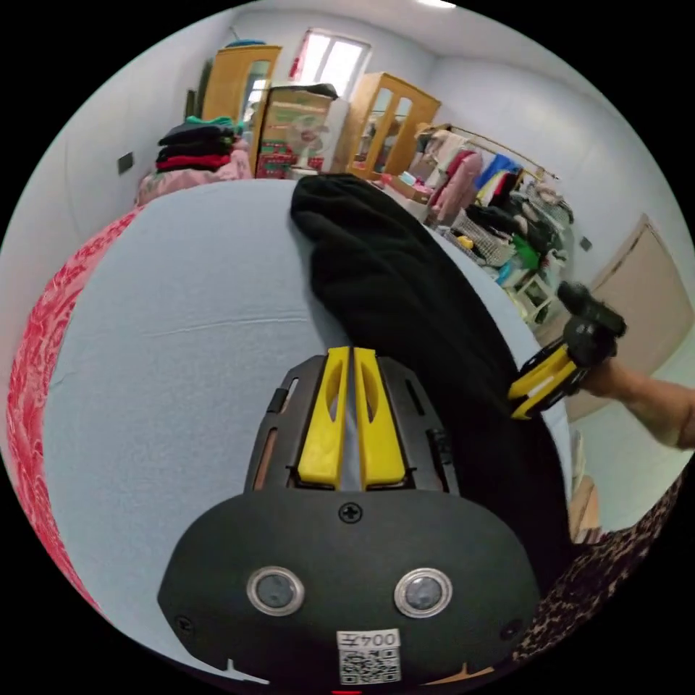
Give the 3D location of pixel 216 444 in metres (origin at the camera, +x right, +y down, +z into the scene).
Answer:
(-0.110, 0.076, 0.138)

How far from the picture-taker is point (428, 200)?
5.641 feet

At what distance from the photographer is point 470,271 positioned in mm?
487

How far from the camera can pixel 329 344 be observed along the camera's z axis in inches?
8.48

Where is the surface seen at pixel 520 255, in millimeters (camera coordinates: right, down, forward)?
(1380, -781, 1176)

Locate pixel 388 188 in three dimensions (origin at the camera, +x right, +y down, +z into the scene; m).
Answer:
(0.459, -1.914, 1.894)

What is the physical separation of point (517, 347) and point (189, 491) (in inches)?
24.17

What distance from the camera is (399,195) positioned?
1785mm

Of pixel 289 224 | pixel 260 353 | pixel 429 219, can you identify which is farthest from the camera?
pixel 429 219

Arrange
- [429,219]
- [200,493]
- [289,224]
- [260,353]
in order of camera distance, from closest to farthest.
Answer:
1. [200,493]
2. [260,353]
3. [289,224]
4. [429,219]

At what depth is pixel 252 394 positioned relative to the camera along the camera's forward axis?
169 millimetres

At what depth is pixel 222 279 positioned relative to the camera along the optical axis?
21.8cm

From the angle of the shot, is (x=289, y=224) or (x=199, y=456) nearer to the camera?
(x=199, y=456)

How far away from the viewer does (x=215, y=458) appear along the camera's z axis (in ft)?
0.435

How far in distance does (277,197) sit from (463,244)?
1.327 meters

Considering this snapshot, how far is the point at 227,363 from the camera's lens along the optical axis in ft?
0.574

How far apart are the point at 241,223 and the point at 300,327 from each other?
0.824 ft

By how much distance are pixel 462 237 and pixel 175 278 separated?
1614mm

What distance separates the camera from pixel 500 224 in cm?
100.9

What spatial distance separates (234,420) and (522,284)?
223.3 centimetres

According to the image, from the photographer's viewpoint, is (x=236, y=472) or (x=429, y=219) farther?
(x=429, y=219)

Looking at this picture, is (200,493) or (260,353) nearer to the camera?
(200,493)

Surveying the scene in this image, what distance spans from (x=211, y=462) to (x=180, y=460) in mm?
29
